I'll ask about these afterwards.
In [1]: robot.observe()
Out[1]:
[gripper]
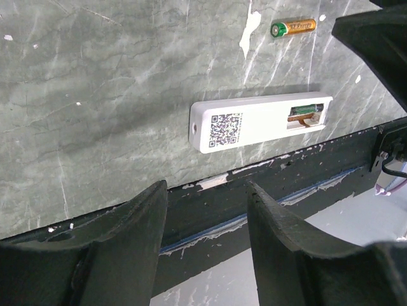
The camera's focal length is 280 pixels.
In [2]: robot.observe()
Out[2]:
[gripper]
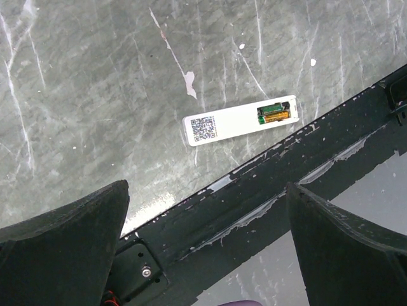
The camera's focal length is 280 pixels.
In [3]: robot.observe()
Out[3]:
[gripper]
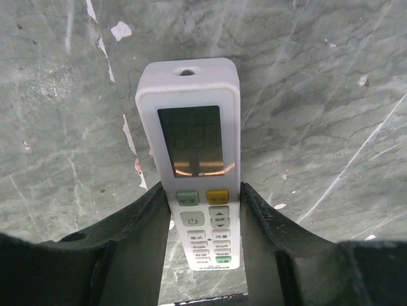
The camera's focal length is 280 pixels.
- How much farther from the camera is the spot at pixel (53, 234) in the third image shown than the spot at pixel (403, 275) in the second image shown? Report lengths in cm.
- 12.9 cm
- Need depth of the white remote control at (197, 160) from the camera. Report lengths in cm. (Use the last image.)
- 11.4 cm
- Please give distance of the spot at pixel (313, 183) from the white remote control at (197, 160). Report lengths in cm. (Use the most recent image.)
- 9.6 cm
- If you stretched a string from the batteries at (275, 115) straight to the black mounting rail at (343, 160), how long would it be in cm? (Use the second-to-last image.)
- 13.5 cm
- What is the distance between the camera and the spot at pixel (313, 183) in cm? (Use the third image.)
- 17.3 cm
